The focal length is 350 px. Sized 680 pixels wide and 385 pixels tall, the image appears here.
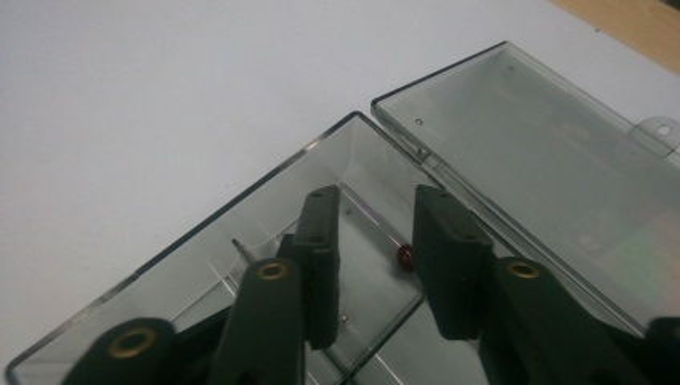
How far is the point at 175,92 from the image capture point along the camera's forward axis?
0.608 ft

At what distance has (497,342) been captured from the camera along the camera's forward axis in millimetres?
65

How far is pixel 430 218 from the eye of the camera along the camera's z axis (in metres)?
0.087

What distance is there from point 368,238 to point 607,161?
0.129m

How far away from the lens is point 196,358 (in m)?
0.062

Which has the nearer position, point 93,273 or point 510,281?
point 510,281

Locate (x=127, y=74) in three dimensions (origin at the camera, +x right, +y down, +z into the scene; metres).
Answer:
(-0.116, -0.064, 0.190)

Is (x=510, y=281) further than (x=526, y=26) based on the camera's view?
No

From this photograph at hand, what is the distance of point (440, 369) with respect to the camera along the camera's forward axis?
12.5cm

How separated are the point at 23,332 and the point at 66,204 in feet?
0.175

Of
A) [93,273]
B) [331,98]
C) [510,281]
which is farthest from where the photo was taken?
[331,98]

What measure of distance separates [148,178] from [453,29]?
19.1 cm

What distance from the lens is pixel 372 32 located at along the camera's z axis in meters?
0.210

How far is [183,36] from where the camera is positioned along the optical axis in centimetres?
20.4

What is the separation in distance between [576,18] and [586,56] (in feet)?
0.115

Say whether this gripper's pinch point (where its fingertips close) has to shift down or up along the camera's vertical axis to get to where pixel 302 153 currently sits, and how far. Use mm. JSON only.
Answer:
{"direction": "up", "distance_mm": 19}

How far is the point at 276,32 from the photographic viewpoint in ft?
0.680

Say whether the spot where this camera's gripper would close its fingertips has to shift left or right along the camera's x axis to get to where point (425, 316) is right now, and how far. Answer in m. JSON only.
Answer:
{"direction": "right", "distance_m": 0.025}

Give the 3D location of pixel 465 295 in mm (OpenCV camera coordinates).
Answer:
(28, 23, 76)

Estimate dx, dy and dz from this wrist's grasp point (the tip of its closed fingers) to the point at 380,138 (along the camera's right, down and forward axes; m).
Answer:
(0.005, -0.025, 0.008)

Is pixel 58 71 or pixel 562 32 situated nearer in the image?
pixel 58 71

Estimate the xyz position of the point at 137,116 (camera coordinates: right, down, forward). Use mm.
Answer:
(-104, -39, 178)

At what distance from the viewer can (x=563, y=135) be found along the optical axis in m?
0.179

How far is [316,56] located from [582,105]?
0.149 meters

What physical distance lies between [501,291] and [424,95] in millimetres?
145

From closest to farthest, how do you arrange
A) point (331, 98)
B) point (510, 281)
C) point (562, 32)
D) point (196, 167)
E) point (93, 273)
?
point (510, 281) → point (93, 273) → point (196, 167) → point (331, 98) → point (562, 32)

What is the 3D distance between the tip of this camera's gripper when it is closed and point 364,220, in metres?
0.042
